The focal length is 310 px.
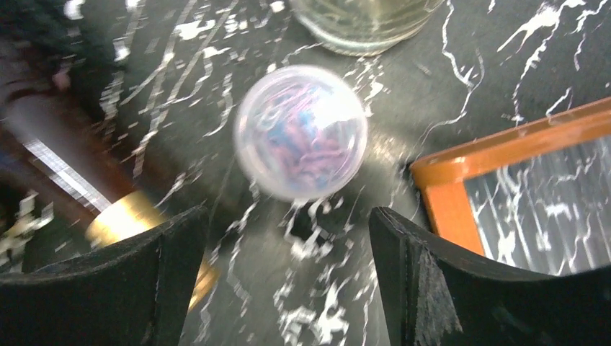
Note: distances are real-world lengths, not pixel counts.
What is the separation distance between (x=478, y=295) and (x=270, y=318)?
170 mm

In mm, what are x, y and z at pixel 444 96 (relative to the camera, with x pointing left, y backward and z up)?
(-81, -181, 47)

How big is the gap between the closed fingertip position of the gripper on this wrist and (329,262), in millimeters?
65

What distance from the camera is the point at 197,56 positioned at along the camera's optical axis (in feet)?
0.629

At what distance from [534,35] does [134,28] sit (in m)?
0.238

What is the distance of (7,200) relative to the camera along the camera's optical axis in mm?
210

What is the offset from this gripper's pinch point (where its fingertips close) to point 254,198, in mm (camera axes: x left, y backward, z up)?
(25, -48, 4)

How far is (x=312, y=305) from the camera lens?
0.201m

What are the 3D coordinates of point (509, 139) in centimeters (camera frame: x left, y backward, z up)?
(-9.7, -14.8, 1.8)

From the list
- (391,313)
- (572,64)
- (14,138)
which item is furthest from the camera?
(572,64)

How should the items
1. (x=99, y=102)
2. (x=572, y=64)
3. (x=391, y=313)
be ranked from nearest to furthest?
(x=391, y=313) → (x=572, y=64) → (x=99, y=102)

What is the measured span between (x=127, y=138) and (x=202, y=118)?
0.053 meters

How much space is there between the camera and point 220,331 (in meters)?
0.208

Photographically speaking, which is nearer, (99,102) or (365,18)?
(365,18)

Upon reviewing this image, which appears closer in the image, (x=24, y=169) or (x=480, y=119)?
(x=24, y=169)

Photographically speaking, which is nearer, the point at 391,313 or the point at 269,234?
the point at 391,313

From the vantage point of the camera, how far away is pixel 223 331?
20.8 cm

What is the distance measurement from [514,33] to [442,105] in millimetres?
55

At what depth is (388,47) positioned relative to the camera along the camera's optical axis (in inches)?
6.96

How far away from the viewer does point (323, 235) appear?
0.195 m

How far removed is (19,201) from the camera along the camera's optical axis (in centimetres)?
21.1

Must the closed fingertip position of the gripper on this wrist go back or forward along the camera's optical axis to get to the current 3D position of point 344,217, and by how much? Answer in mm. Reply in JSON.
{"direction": "forward", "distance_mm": 44}

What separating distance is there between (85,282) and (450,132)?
183 millimetres

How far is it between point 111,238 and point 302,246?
0.342ft

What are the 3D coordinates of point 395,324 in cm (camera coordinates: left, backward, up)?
(-3.3, -11.3, -5.4)

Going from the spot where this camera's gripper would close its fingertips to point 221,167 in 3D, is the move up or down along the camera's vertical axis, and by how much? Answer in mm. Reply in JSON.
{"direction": "up", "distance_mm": 23}

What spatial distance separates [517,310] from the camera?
52mm
